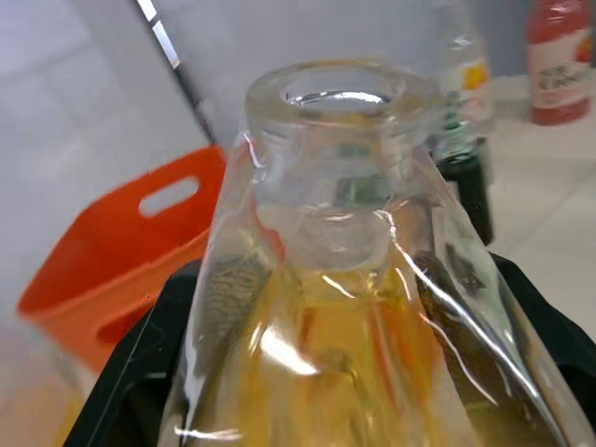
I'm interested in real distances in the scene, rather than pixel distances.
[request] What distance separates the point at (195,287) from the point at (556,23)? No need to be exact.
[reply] 53 cm.
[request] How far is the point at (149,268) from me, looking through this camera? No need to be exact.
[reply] 25 cm.
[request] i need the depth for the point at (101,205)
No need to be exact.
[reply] 43 cm.
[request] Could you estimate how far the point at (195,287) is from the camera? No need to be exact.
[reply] 7 cm.
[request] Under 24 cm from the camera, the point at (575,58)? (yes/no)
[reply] No.
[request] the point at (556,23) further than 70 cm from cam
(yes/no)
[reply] No.
